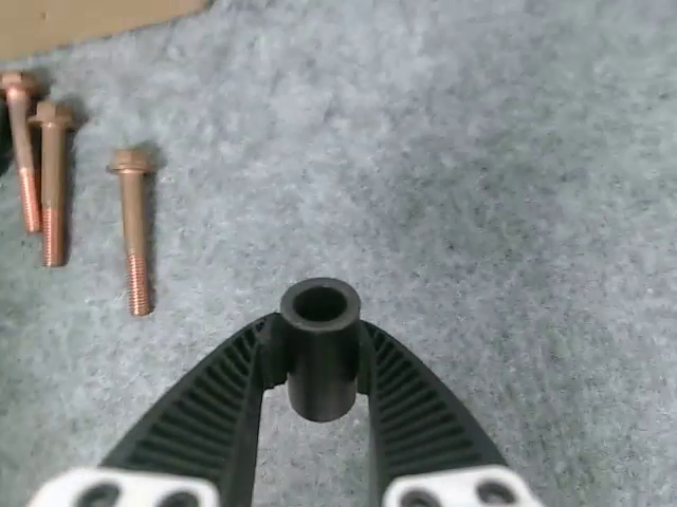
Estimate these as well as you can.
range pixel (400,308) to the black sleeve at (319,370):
10 centimetres
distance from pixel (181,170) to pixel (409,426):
18 centimetres
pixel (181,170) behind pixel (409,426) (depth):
13 centimetres
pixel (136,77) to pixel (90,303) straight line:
11 centimetres
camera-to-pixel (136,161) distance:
21 centimetres
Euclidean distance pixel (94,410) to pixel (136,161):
12 centimetres
